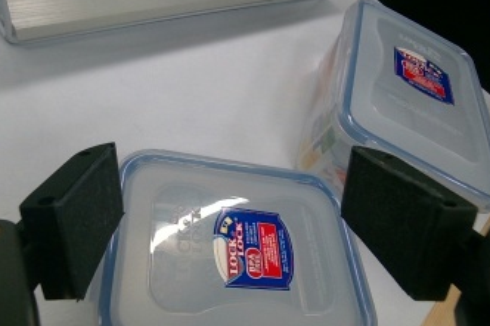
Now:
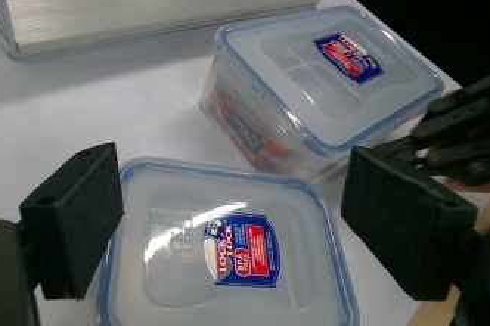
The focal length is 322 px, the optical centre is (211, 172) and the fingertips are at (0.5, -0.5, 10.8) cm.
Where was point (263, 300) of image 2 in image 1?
[276, 304]
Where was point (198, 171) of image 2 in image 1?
[206, 165]
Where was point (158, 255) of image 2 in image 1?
[165, 255]
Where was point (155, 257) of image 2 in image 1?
[161, 257]
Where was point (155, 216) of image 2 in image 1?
[161, 212]
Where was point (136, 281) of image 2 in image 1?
[141, 282]
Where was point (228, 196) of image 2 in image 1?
[237, 192]
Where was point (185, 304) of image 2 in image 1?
[193, 308]
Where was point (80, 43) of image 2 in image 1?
[81, 28]
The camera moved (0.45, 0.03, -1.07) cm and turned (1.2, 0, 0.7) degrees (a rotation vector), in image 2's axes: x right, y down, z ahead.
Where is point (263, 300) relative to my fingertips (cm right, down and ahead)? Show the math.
Match in image 1: (276, 304)
Lens distortion: small
Without the rotation = (276, 304) rotated by (-1.2, 0, -0.7) degrees = (278, 311)
Disparity in x = 278 - 263 = 15 px
Pixels from centre = 278 - 211 = 67 px
Depth = (focal length × move right - pixels from centre × move ahead) / disparity = (322 × 0.45 - 67 × (-1.07)) / 15 = (144.9 - (-71.69)) / 15 = 216.59 / 15 = 14.4 cm
Right of the camera = (x - centre x) × depth / focal length = (263 - 211) × 14.4 / 322 = 2.3 cm
Down from the camera = (y - centre y) × depth / focal length = (300 - 172) × 14.4 / 322 = 5.7 cm
From the fingertips = (right, down, depth) - fingertips = (2.3, 5.7, 14.4) - (0.5, -0.5, 10.8) = (1.8, 6.2, 3.6) cm
If I closed now, would that point be between the fingertips? no
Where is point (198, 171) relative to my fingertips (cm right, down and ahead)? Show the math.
Match in image 1: (206, 165)
Lens distortion: small
Without the rotation = (206, 165) rotated by (-1.2, 0, -0.7) degrees = (206, 172)
Disparity in x = 206 - 198 = 8 px, too small to triangulate
Depth ≈ 17.1 cm
Right of the camera = (x - centre x) × depth / focal length = (198 - 211) × 17.1 / 322 = -0.7 cm
Down from the camera = (y - centre y) × depth / focal length = (171 - 172) × 17.1 / 322 = -0.1 cm
From the fingertips = (right, down, depth) - fingertips = (-0.7, -0.1, 17.1) - (0.5, -0.5, 10.8) = (-1.2, 0.4, 6.3) cm
If I closed now, would that point be between the fingertips? no
